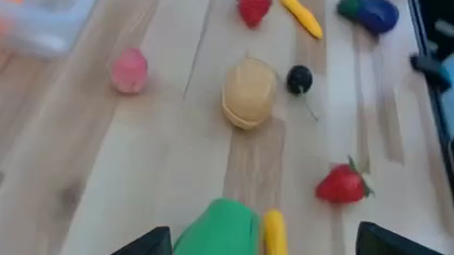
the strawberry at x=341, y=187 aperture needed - 3.4 centimeters
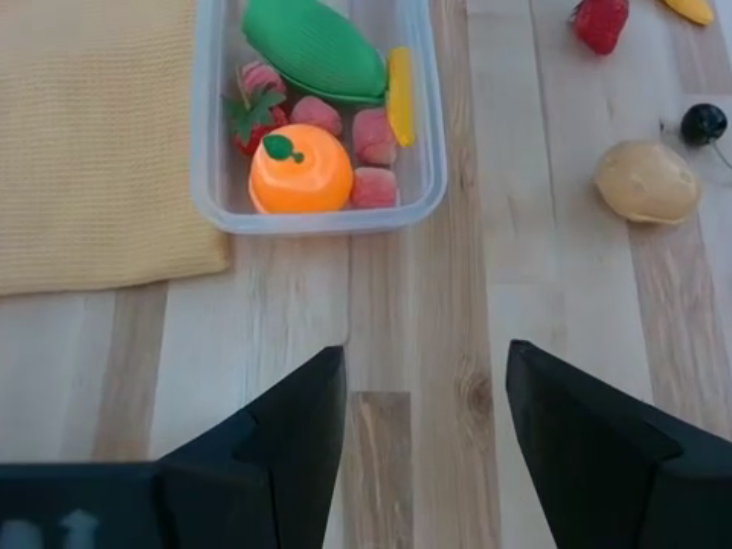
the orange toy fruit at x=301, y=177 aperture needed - 4.9 centimeters
